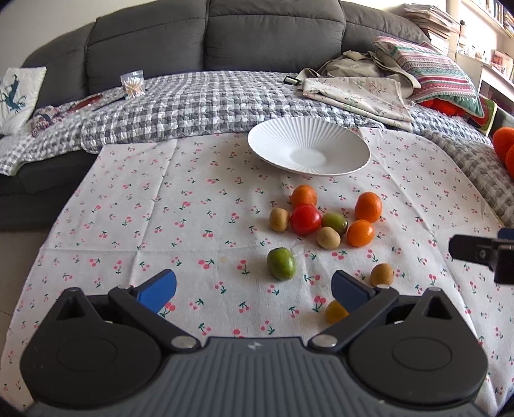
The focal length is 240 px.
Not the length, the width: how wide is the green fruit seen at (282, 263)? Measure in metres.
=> 0.029 meters
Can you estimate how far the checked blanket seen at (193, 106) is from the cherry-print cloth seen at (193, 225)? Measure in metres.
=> 0.321 meters
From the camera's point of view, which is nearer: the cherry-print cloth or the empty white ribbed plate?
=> The cherry-print cloth
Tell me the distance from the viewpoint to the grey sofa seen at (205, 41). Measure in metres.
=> 0.806 meters
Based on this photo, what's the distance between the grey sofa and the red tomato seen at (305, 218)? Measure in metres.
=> 0.952 meters
